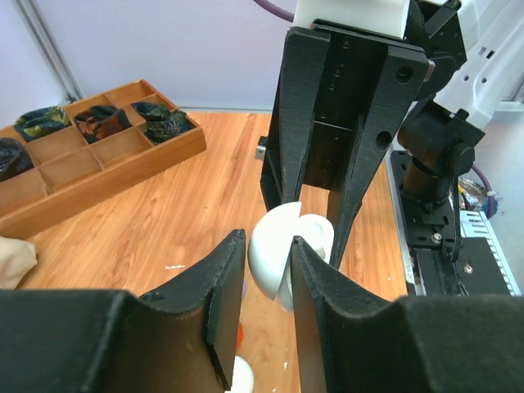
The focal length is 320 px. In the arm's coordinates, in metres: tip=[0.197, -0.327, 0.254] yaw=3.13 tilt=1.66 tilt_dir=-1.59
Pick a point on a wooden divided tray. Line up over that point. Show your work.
Wooden divided tray: pixel (70, 190)
Spot straight below the gripper: (286, 387)
Gap right in the image ≈ -0.310 m
Gap up in the image ≈ 0.238 m
Image right, in the arm's axes = (cos(yaw), sin(yaw)) = (cos(3.13), sin(3.13)) = (-1.000, 0.012)
Image up, in the arm's axes = (-sin(yaw), cos(yaw)) = (-0.012, -1.000)
Move = gap right * image right + gap up * image up = -0.310 * (-1.000, 0.012) + 0.238 * (-0.012, -1.000) = (0.307, -0.242) m
Target = tip + move = (0.197, -0.327) + (0.307, -0.242) = (0.504, -0.569) m
Length of the move = sqrt(0.307^2 + (-0.242)^2) = 0.391 m
Lined up before the move (within 0.02 m)? 0.391 >= 0.02, so no
